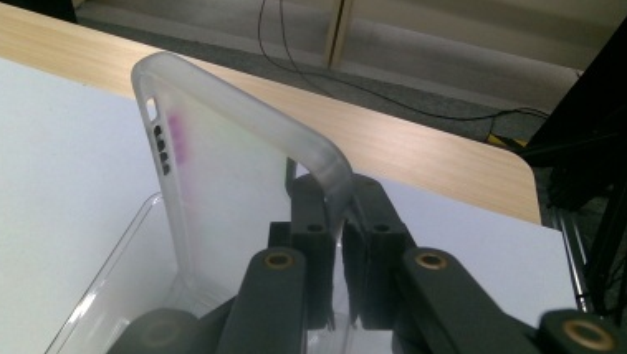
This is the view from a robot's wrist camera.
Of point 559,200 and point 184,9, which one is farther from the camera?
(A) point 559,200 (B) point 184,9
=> (B)
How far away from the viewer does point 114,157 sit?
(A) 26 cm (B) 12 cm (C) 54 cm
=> (A)
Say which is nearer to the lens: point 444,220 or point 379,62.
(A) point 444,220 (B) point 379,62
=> (A)
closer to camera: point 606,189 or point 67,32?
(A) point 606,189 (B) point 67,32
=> (B)
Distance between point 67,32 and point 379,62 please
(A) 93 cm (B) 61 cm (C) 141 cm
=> (C)
